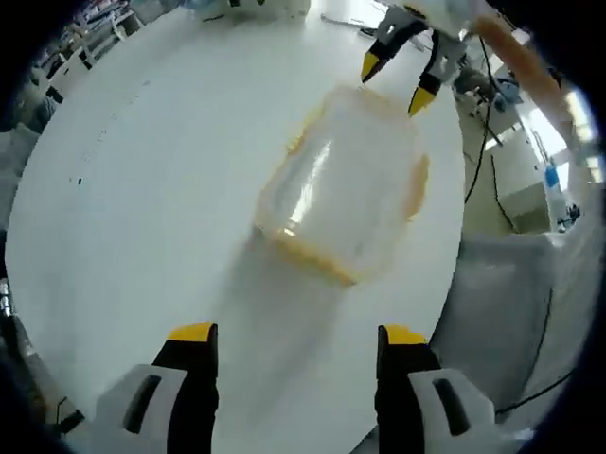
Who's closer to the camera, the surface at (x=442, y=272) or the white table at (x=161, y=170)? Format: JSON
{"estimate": "white table at (x=161, y=170)"}
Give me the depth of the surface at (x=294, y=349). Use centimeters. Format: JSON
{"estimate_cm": 18.5}
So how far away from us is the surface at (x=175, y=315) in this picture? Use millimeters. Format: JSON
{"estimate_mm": 169}
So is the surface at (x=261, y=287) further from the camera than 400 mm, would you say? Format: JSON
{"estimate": false}
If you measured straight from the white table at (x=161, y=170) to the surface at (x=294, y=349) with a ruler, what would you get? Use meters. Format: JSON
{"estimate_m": 0.256}
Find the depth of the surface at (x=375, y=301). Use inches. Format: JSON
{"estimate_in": 8.2}
